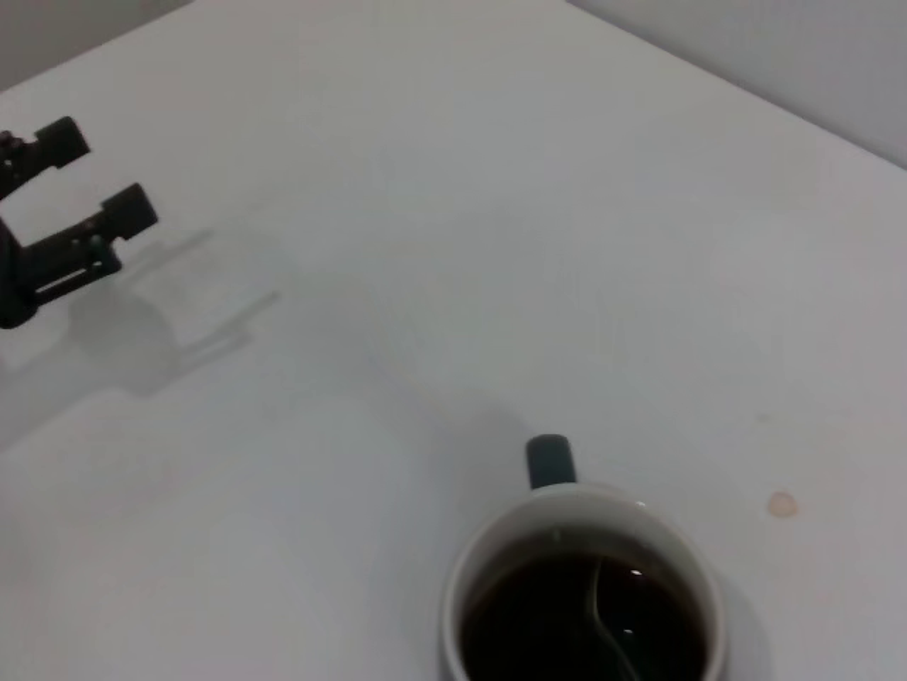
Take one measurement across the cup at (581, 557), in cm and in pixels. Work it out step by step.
True size: about 8.0 cm
Edge pixels: (459, 557), (697, 557)
Size in pixels = 697 - 459 = 238 px
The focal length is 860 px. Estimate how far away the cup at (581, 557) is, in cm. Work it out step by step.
Distance = focal length * true size / size in pixels = 860 * 8.0 / 238 = 28.9 cm
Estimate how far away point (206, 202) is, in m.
0.494
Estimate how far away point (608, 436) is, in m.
0.371
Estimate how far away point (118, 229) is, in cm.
33.0
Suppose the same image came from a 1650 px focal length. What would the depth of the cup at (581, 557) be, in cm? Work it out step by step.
Distance = focal length * true size / size in pixels = 1650 * 8.0 / 238 = 55.5 cm
